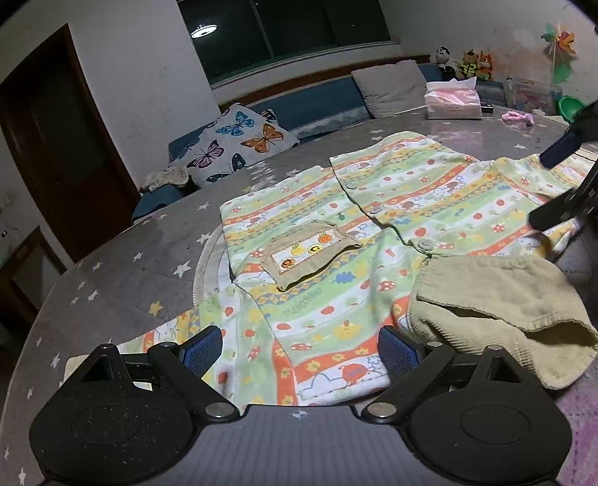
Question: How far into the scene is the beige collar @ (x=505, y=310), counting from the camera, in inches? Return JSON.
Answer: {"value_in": 5.3}

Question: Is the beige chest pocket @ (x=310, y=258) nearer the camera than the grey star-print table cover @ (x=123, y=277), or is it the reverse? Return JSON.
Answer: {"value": "beige chest pocket"}

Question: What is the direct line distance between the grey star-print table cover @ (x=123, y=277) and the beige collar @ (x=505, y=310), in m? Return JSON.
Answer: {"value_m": 0.431}

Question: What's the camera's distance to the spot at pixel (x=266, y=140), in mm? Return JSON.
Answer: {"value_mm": 1414}

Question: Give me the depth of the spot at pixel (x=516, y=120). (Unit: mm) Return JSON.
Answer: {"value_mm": 373}

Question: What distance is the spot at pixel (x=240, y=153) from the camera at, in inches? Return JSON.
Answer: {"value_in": 54.0}

